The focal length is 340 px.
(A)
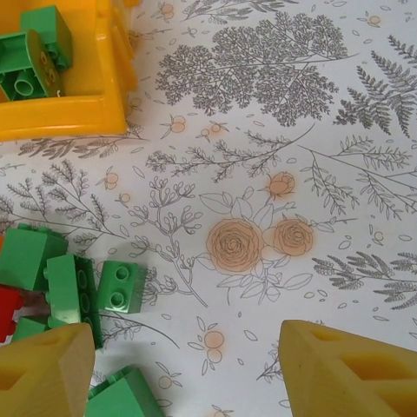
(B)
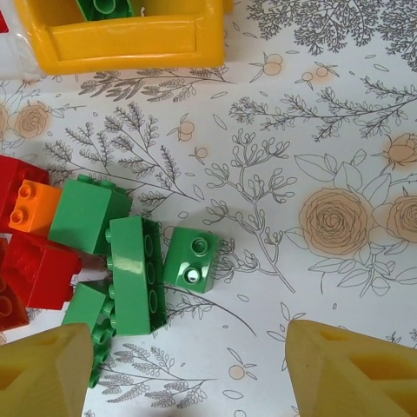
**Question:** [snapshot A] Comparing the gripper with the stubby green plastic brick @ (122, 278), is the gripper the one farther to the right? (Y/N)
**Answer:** Y

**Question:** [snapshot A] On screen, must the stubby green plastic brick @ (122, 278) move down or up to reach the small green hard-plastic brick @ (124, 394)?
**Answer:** down

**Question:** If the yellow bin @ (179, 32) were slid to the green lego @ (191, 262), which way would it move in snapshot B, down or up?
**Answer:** down

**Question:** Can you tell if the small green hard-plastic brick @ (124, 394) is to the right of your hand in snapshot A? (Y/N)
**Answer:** N

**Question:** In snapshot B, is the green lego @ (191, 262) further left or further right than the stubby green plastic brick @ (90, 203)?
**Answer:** right

